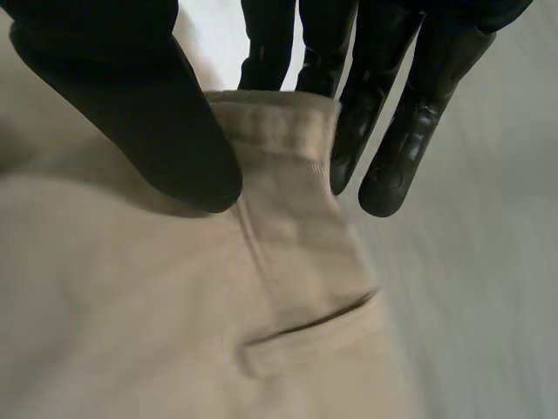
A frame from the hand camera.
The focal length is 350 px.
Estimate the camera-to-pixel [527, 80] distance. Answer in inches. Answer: 23.0 inches
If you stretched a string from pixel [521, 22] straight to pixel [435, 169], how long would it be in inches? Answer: 12.0 inches
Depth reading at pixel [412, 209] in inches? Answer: 24.6 inches
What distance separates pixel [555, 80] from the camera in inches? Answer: 22.2 inches
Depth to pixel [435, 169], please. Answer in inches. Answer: 24.5 inches
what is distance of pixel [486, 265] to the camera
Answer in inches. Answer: 21.7 inches
